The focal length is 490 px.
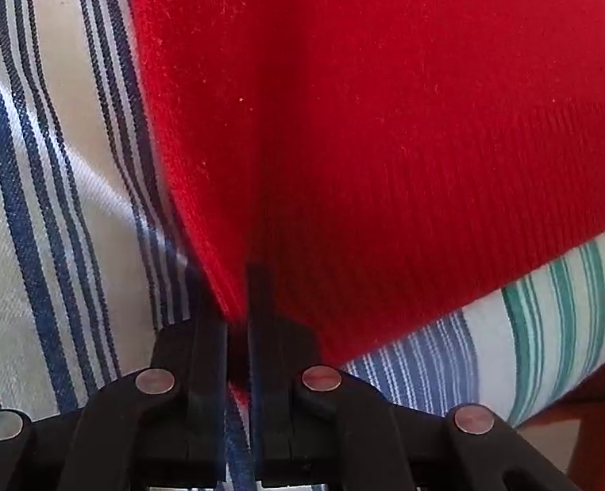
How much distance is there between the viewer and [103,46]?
98mm

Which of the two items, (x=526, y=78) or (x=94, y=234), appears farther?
(x=526, y=78)

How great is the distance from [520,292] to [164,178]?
11.1 cm

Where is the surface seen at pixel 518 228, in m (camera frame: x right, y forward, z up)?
(0.067, 0.142, 0.003)

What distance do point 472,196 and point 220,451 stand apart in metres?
0.10

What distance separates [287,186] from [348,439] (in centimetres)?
6.3

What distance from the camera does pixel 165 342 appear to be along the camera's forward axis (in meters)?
0.09

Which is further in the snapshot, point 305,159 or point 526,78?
point 526,78

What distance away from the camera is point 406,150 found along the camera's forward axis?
124 millimetres

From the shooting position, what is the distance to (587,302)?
161mm

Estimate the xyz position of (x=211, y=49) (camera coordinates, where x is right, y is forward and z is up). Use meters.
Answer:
(-0.021, 0.107, 0.046)

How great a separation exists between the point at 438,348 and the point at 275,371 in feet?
0.21

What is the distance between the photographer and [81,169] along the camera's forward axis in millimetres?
94

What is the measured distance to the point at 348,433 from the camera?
0.229 feet

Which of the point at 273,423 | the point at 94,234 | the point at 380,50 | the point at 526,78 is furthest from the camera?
the point at 526,78

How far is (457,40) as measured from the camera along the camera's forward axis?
0.14 m

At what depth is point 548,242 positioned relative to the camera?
0.15 m

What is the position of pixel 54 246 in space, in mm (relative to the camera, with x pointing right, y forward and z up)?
(-50, 91, -2)

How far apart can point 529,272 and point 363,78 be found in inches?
3.20

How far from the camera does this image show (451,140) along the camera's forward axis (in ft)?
0.43

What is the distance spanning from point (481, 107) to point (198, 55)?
8.4 centimetres

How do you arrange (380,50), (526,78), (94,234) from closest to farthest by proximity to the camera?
(94,234) < (380,50) < (526,78)

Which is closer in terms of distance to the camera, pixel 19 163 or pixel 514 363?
pixel 19 163
